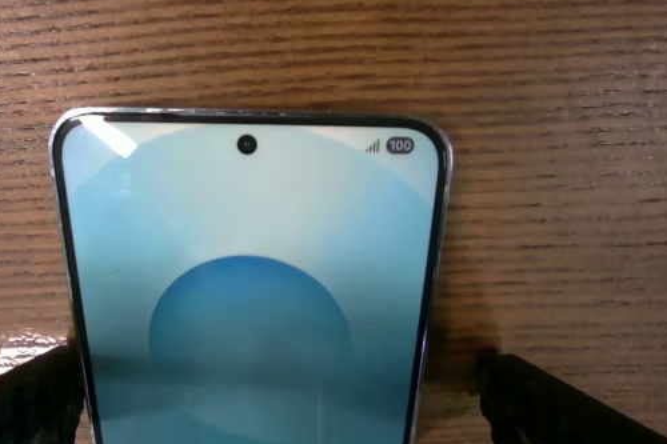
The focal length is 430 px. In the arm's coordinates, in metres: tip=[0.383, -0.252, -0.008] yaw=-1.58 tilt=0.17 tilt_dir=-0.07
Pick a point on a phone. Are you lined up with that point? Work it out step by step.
Phone: pixel (251, 286)
Spot straight below the gripper: (287, 373)
Offset right in the picture ≈ -0.006 m
Offset up in the picture ≈ 0.024 m
Picture right, in the arm's axes = (cos(yaw), sin(yaw)) = (cos(-1.58), sin(-1.58)) = (-0.009, -1.000)
Picture up, in the arm's axes = (-sin(yaw), cos(yaw)) = (1.000, -0.009)
Move = offset right · picture right + offset up · picture up = -0.006 · (-0.009, -1.000) + 0.024 · (1.000, -0.009) = (0.024, 0.006) m
New position = tip + move = (0.383, -0.252) + (0.024, 0.006) = (0.407, -0.246) m
Length of the move = √(0.024² + 0.006²) = 0.025 m
Lined up (within 0.02 m)? 0.025 ≥ 0.02, so no
